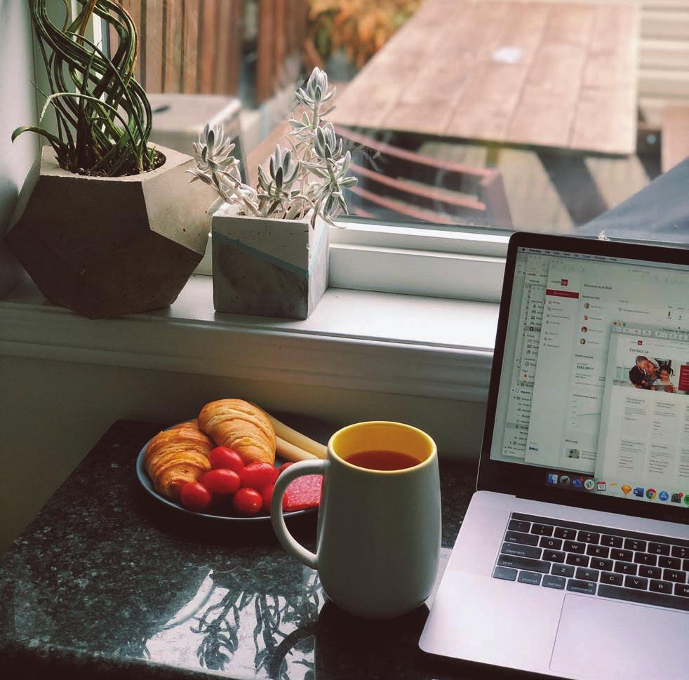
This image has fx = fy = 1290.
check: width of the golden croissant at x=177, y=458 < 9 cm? Yep.
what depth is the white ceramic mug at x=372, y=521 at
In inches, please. 34.5 in.
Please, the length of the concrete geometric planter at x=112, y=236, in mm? 169 mm.
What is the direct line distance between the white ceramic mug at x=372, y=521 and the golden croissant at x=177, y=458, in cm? 22.0 cm.
